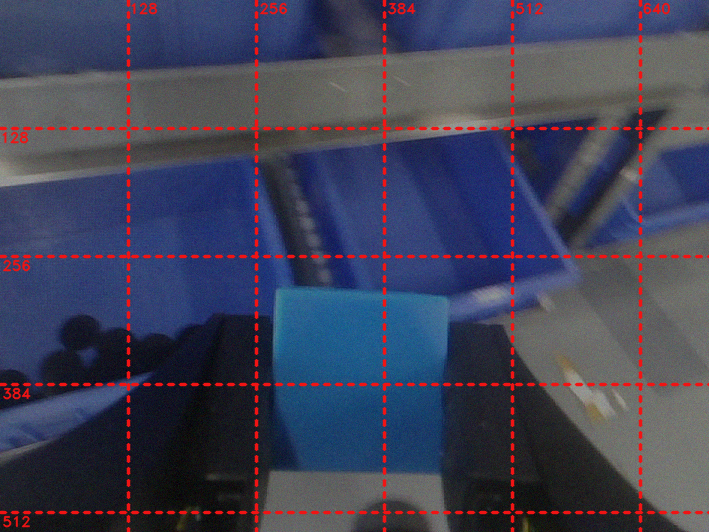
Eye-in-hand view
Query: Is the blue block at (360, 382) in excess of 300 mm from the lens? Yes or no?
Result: no
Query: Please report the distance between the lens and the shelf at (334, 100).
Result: It's 505 mm away.
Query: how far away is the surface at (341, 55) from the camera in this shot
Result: About 482 mm from the camera.
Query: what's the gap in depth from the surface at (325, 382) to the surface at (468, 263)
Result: Looks like 1033 mm.
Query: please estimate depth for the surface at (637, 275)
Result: The camera is 1361 mm from the surface at (637, 275).
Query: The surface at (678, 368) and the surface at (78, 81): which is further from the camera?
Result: That's the surface at (678, 368).
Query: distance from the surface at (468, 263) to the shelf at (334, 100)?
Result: About 708 mm.
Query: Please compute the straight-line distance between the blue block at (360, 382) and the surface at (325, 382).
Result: I get 7 mm.
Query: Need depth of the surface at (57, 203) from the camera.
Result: Roughly 880 mm.
